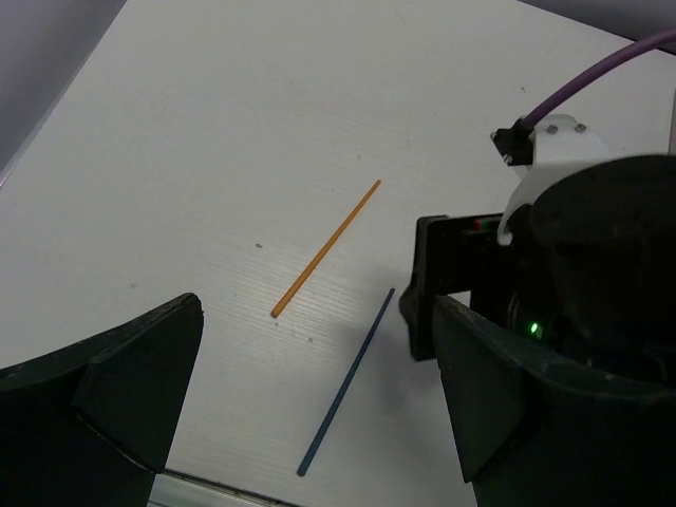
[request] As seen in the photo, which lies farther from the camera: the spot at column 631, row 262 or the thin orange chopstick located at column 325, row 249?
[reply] thin orange chopstick located at column 325, row 249
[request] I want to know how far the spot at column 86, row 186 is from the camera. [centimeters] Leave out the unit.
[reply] 40.6
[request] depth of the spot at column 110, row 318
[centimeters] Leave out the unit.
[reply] 36.6
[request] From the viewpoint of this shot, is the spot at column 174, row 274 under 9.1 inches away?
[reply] No
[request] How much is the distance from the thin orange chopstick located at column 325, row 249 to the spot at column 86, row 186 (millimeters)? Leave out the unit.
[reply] 245
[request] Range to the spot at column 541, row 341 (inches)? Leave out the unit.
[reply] 8.1
